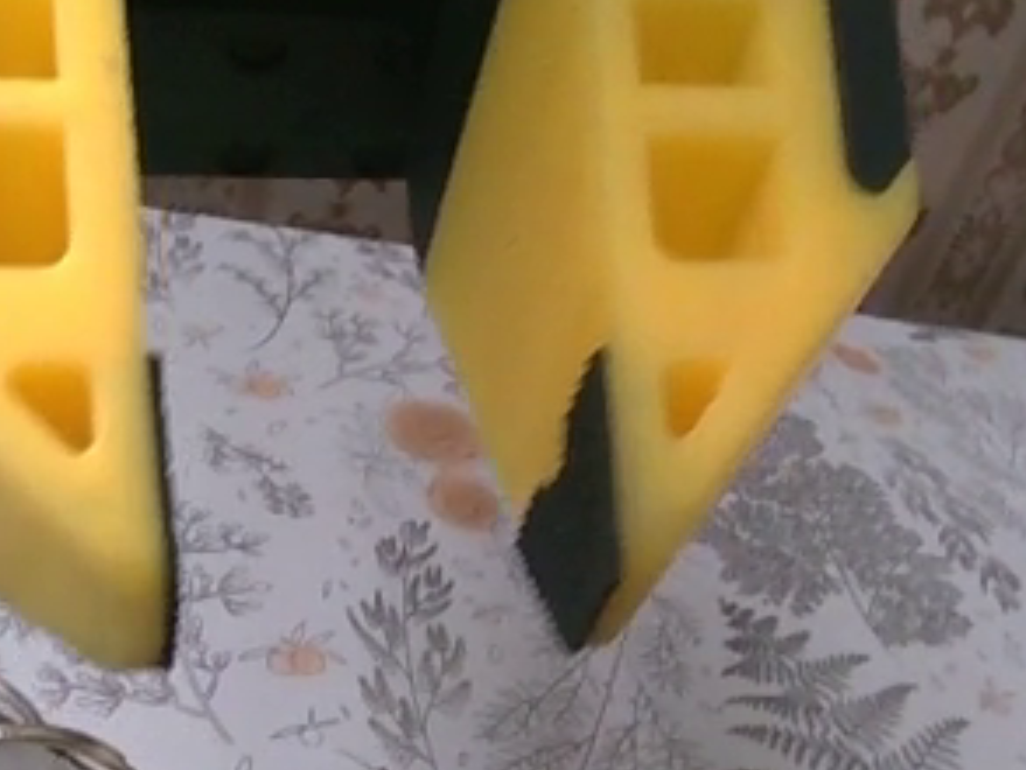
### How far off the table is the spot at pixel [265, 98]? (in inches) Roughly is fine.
Roughly 9 inches.

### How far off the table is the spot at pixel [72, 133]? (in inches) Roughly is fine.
Roughly 10 inches.

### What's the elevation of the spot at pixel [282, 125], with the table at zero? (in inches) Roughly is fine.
Roughly 9 inches.

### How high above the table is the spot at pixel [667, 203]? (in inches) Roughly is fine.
Roughly 10 inches.

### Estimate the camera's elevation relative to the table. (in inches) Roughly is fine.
Roughly 11 inches.

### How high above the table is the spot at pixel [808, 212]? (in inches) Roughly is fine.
Roughly 10 inches.

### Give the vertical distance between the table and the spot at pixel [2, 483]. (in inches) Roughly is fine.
Roughly 9 inches.

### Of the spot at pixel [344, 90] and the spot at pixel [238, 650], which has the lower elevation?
The spot at pixel [238, 650].

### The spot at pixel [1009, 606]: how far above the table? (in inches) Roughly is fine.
Roughly 0 inches.

